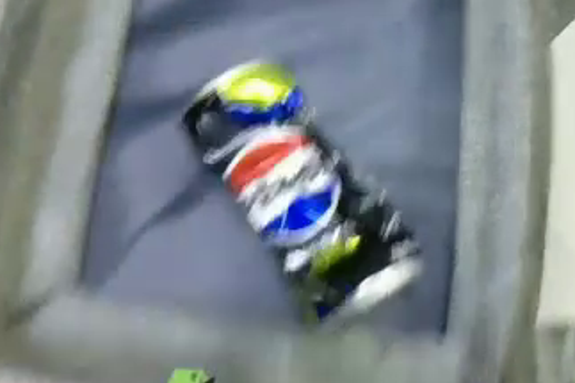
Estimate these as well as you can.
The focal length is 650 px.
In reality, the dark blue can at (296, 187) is 4.7 centimeters wide.
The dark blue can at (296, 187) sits 24.9 centimeters from the camera.
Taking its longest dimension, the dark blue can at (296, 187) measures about 10.8 centimeters.
